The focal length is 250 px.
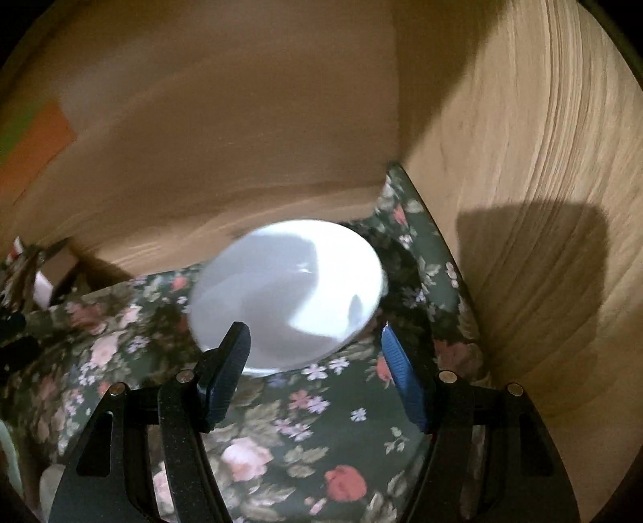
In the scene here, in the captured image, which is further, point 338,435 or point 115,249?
point 115,249

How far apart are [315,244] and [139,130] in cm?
19.8

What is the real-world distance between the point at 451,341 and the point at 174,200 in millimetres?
270

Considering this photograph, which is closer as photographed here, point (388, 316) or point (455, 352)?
point (455, 352)

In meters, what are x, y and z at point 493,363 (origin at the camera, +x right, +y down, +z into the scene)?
(0.119, 0.064, 0.124)

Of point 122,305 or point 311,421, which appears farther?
point 122,305

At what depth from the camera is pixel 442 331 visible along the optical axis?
141 millimetres

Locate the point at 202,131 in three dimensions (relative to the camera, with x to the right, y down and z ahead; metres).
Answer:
(-0.098, -0.117, 0.176)

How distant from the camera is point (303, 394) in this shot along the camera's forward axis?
6.27 inches

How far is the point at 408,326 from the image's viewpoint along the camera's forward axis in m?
0.18

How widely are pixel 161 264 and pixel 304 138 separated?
8.90 inches

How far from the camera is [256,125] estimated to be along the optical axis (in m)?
0.18

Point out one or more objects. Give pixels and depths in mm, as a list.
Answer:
- white bowl [287,294]: 225 mm
- floral cloth [281,435]: 141 mm

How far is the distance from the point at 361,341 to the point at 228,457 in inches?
5.32

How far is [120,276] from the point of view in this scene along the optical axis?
27.0 cm

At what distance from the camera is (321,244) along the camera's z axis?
214 mm

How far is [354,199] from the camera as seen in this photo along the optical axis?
0.835 ft

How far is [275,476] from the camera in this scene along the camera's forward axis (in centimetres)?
12.0
